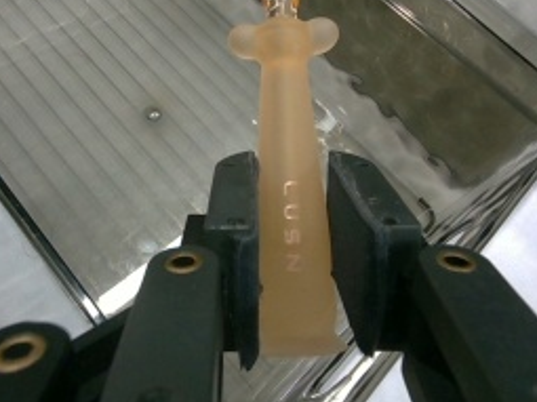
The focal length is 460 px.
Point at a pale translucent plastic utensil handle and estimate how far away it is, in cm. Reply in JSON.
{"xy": [279, 43], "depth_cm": 9.2}
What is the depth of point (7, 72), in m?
0.216
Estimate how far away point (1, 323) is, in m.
0.165
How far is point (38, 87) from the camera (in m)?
0.216
